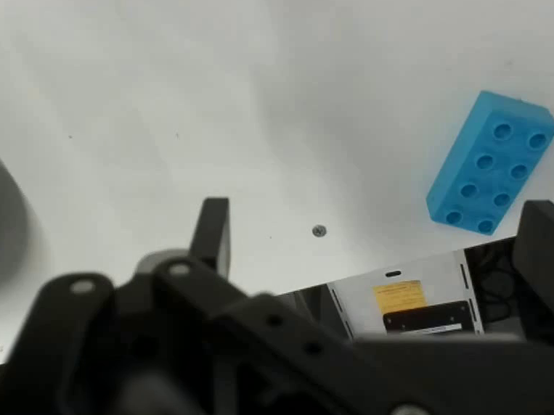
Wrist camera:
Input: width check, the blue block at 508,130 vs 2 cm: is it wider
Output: Yes
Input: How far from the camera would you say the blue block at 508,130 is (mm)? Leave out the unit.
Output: 233
